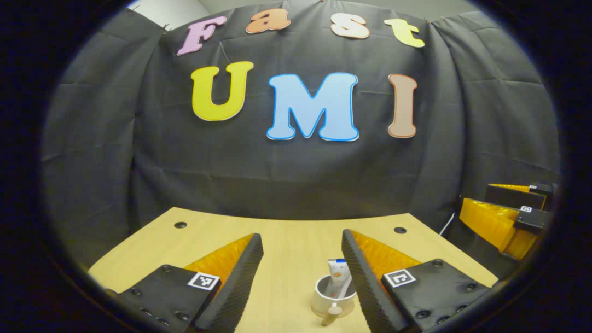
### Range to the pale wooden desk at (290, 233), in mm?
About 655 mm.

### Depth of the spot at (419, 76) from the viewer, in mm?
About 569 mm.

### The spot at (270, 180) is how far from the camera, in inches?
About 28.3 in.

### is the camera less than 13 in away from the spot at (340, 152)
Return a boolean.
False

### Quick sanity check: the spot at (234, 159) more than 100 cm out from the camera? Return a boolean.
False

